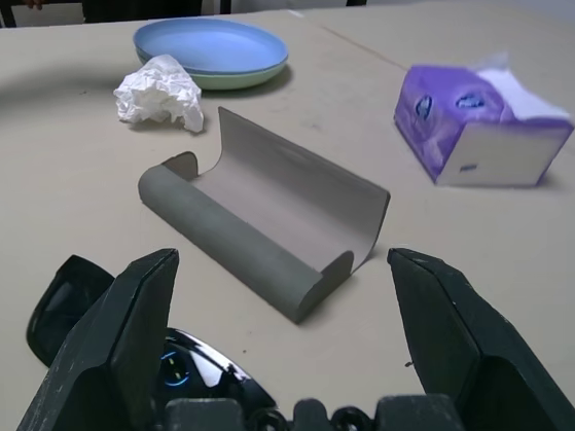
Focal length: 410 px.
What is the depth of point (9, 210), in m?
0.28
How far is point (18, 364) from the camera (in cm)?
19.4
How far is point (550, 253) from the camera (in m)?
0.29
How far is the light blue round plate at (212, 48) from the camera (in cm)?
50.7
